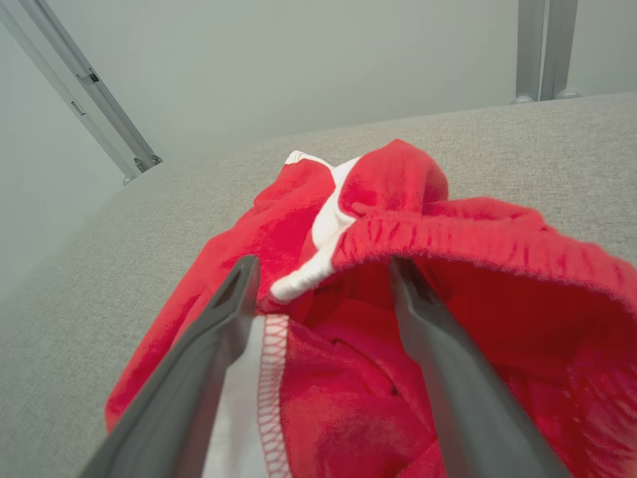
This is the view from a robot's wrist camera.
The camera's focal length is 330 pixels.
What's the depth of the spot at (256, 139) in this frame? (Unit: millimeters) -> The depth is 810 mm.
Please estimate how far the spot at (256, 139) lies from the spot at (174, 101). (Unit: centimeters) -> Somewhere around 23.6 cm.
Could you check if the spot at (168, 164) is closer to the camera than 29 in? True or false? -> True
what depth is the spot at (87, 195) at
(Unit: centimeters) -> Depth: 79.8 cm.
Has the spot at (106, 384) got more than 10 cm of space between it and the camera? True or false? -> True
